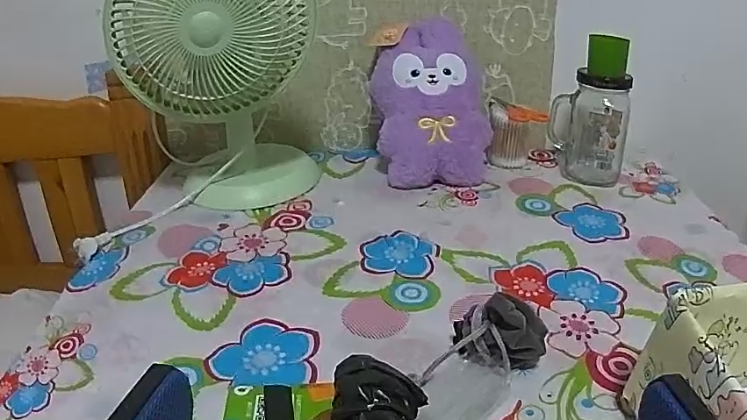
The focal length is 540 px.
(1) Slicing the image top to bottom at a point between the green lid and the purple plush toy, would the purple plush toy be in the left or right half?
Solution: left
(2) If the green lid is tapped gently on its right side as the camera sees it, so it shifts a bit, are the purple plush toy and the green lid further apart or closer together afterwards?
Solution: closer together
